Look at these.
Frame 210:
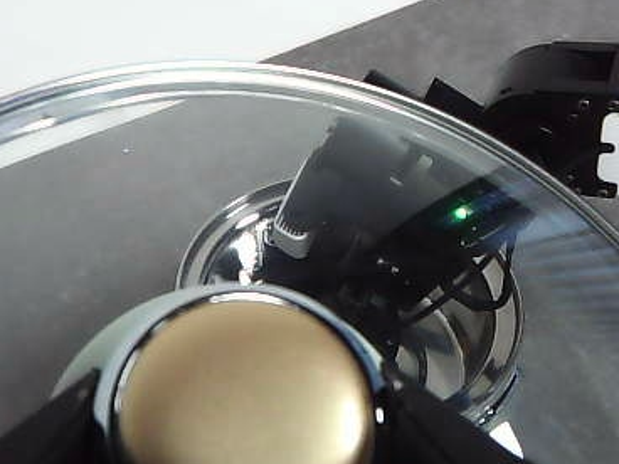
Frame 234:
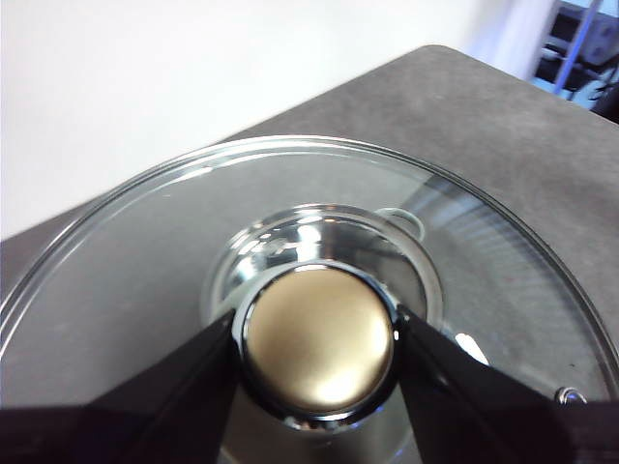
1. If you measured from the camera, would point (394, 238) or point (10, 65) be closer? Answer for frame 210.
point (394, 238)
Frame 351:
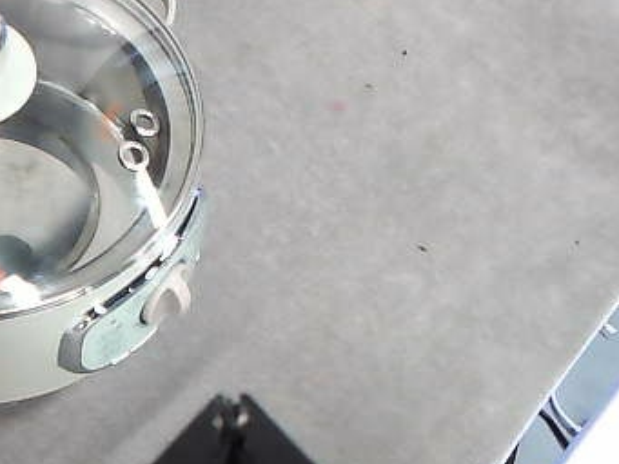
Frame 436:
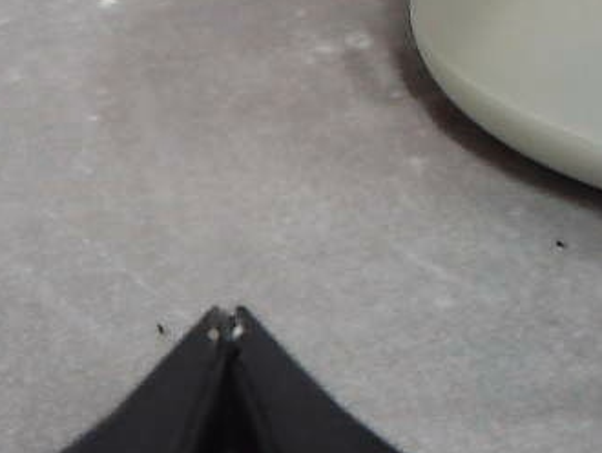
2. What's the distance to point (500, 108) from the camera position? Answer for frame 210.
~15.7 inches
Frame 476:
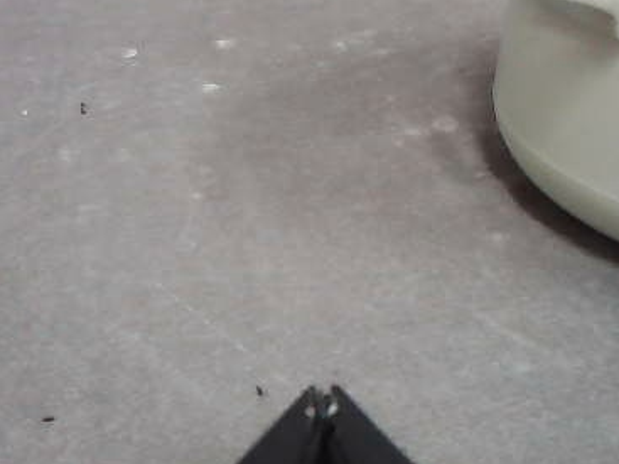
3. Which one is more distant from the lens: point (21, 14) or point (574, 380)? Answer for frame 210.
point (21, 14)
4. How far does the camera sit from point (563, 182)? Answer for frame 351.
~26.4 inches
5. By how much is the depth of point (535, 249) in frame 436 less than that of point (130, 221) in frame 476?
2.1 inches
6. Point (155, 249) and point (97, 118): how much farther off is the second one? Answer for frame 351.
~4.4 inches
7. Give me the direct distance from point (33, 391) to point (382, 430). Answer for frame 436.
~4.1 inches
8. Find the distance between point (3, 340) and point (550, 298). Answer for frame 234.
~9.0 inches
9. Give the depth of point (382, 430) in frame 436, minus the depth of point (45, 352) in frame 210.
-16.3 inches
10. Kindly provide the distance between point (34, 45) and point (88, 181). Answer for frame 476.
~8.1 inches
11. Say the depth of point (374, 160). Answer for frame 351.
~25.0 inches
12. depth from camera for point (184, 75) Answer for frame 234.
~28.0 inches
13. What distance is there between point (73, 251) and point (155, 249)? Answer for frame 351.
~4.1 inches
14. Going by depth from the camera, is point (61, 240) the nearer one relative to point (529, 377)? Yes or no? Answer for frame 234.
yes
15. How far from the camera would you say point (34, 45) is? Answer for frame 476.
~21.5 inches
